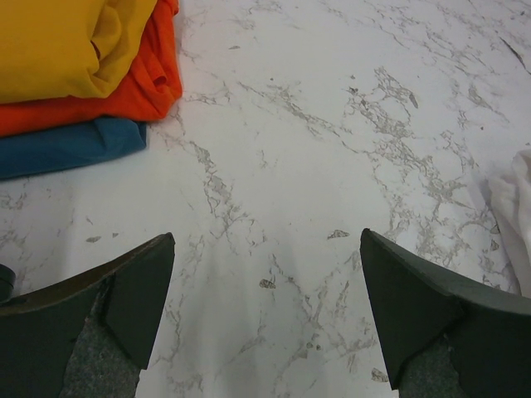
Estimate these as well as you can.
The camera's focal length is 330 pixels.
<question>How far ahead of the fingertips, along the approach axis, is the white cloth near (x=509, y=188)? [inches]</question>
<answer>~2.7 inches</answer>
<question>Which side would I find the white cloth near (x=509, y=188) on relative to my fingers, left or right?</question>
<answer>right</answer>
